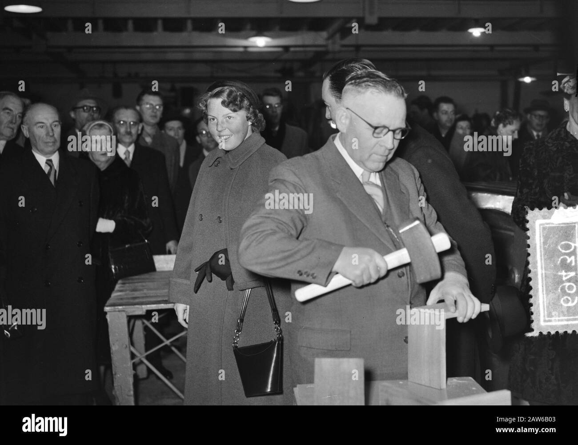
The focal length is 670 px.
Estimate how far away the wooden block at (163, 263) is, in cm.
421.9
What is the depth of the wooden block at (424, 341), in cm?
158.6
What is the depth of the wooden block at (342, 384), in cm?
144.4
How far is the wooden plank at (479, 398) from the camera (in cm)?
151.3
